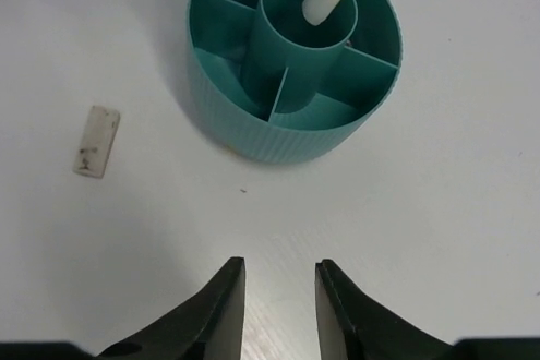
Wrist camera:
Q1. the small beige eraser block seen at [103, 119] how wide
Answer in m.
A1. The breadth of the small beige eraser block seen at [103, 119] is about 0.022 m.

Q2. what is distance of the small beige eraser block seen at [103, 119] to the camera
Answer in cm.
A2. Along the camera's viewing axis, the small beige eraser block seen at [103, 119] is 32.8 cm out.

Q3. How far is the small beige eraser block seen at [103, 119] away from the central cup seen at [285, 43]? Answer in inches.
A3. The distance separating the small beige eraser block seen at [103, 119] and the central cup seen at [285, 43] is roughly 6.3 in.

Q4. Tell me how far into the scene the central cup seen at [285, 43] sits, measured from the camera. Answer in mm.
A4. In camera coordinates, the central cup seen at [285, 43] has a depth of 255 mm.

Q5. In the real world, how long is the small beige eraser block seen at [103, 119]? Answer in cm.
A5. The maximum extent of the small beige eraser block seen at [103, 119] is roughly 5.5 cm.

